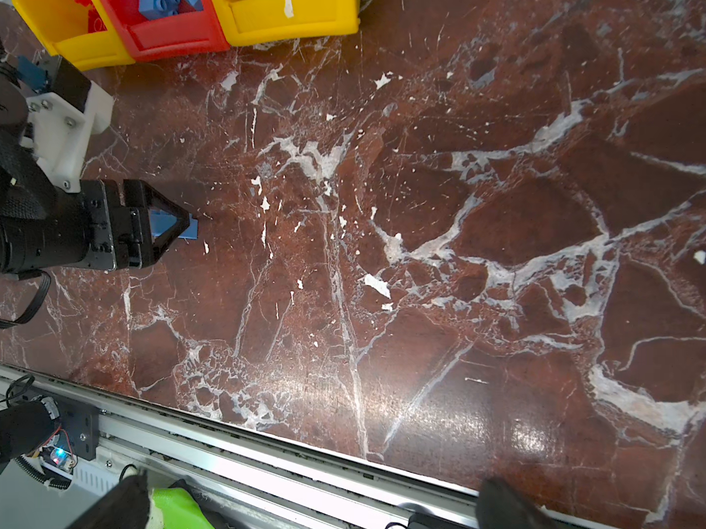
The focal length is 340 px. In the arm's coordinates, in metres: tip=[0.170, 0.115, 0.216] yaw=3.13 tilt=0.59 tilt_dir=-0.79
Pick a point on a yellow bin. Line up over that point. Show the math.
Yellow bin: pixel (255, 21)
Spot straight below the gripper: (411, 348)
Error right in the image ≈ -0.123 m
Error up in the image ≈ 0.256 m
Image right, in the arm's axes = (cos(yaw), sin(yaw)) = (cos(3.13), sin(3.13)) = (-1.000, 0.012)
Image up, in the arm's axes = (-sin(yaw), cos(yaw)) = (-0.012, -1.000)
Move = error right * image right + error up * image up = -0.123 * (-1.000, 0.012) + 0.256 * (-0.012, -1.000) = (0.120, -0.257) m
Goal = tip + move = (0.170, 0.115) + (0.120, -0.257) = (0.290, -0.142) m
Distance to move = sqrt(0.120^2 + (-0.257)^2) = 0.284 m
Already lined up (within 0.02 m)? 0.284 >= 0.02, so no
